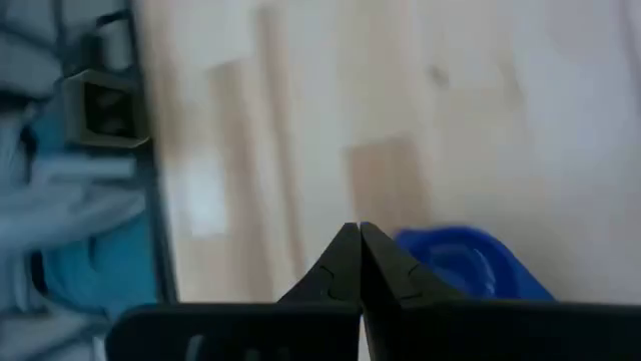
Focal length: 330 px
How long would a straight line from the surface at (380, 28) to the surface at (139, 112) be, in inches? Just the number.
6.9
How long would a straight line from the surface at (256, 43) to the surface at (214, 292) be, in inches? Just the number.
6.3
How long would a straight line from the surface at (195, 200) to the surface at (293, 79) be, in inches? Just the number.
4.0
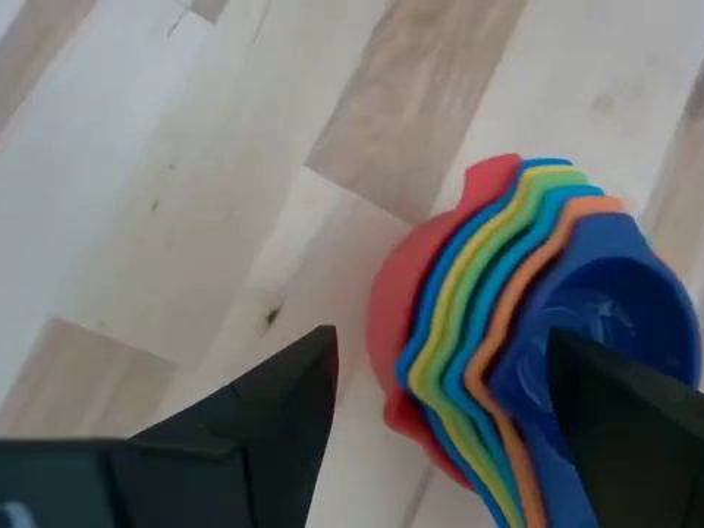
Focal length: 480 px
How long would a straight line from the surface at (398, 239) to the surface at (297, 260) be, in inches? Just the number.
1.4
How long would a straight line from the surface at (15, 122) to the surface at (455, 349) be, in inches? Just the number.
5.2
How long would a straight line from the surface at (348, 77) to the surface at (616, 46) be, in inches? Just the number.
4.6
